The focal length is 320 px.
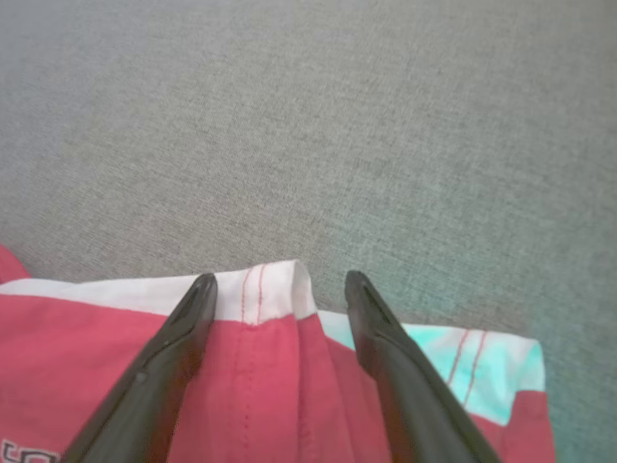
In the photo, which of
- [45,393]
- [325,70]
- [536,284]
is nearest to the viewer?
[45,393]

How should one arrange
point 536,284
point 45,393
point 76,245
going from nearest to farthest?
point 45,393
point 536,284
point 76,245

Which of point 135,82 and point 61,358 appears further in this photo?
point 135,82

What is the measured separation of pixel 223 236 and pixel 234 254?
10 millimetres

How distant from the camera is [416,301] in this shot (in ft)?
0.370

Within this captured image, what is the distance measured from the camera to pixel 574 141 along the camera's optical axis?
0.138 metres

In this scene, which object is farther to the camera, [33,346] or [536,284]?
[536,284]

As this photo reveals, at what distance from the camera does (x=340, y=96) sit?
160mm

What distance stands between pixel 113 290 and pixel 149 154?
85mm

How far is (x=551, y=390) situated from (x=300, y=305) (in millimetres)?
81

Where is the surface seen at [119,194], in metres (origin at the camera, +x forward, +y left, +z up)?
(0.147, 0.092, 0.018)

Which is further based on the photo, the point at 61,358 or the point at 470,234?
the point at 470,234

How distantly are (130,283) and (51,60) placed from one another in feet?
0.710

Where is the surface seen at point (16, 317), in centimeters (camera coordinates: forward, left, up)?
(8.8, 9.2, -2.7)

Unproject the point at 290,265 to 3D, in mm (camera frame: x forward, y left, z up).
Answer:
(98, 6, -11)

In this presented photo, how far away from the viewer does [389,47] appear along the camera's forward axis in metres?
0.176

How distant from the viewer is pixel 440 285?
0.376 feet

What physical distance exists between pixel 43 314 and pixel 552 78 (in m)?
0.227

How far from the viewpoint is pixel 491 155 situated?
0.137 meters

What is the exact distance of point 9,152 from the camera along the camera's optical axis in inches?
6.79

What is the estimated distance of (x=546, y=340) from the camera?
0.105 metres

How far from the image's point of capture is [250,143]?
0.151m

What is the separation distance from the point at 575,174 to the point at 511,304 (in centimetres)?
6.1
